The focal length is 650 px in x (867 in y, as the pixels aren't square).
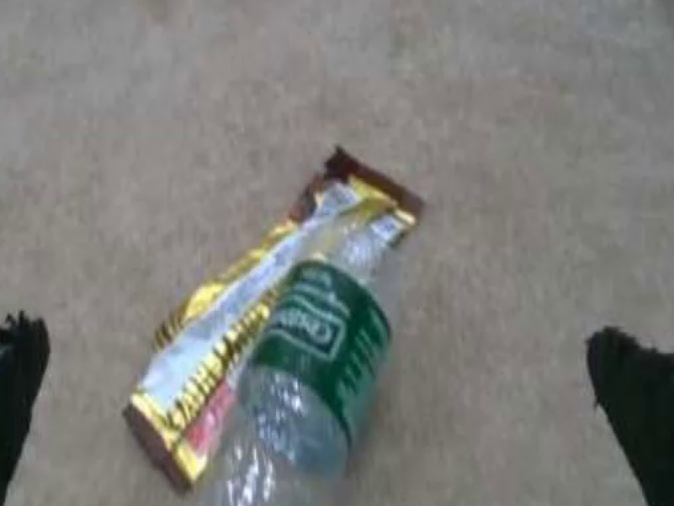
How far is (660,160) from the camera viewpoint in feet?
1.46

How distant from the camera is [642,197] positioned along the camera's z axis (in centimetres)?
42.5

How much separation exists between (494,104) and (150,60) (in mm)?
297

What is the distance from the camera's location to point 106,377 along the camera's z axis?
1.220 ft

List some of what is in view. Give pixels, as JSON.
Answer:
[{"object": "gold foil wrapper", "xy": [247, 310]}, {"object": "clear bottle", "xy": [295, 421]}]

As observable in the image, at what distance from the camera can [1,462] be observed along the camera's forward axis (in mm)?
93

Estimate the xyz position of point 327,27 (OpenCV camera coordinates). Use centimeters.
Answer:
(-1.1, -14.5, 58.2)

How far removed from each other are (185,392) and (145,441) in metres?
0.03

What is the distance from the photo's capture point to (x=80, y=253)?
44.0cm

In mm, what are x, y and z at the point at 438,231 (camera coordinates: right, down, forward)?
(63, -9, 422)

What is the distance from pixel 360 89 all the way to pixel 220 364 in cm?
23.9

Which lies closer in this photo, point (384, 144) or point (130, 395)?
point (130, 395)

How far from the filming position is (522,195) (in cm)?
43.5

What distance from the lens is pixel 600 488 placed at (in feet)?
1.02

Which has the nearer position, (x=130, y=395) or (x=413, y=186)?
(x=130, y=395)

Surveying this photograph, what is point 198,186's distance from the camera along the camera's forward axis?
18.56 inches

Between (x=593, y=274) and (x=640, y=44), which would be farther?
(x=640, y=44)

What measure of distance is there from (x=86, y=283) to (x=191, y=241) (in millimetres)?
74
